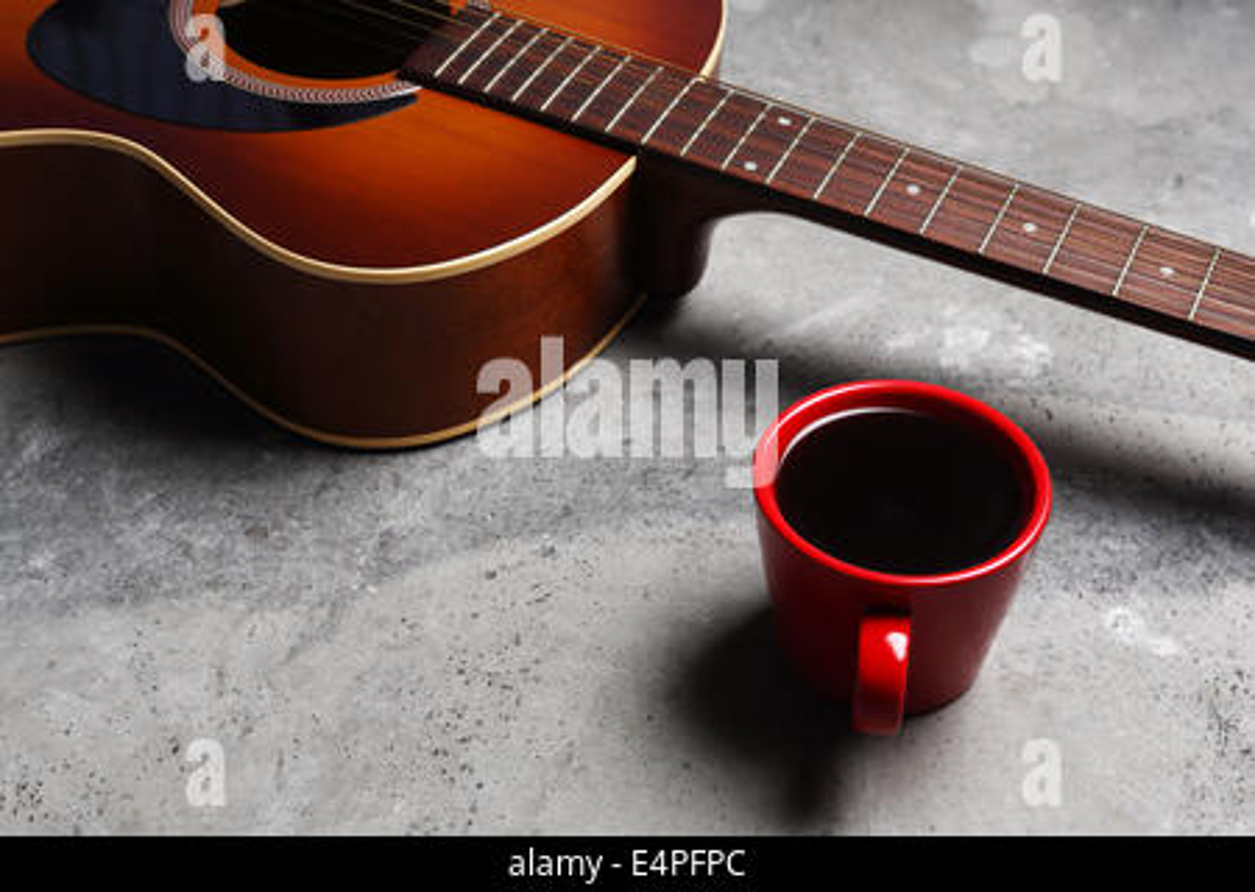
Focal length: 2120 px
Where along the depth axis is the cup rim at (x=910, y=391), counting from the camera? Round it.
Depth: 59cm.
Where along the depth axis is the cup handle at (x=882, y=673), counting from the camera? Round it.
Depth: 54cm.
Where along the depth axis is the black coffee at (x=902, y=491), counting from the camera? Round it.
Depth: 57cm.
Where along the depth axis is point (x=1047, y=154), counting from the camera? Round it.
Depth: 80cm.
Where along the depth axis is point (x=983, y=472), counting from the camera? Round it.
Depth: 58cm.
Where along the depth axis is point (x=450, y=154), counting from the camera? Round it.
Depth: 69cm.
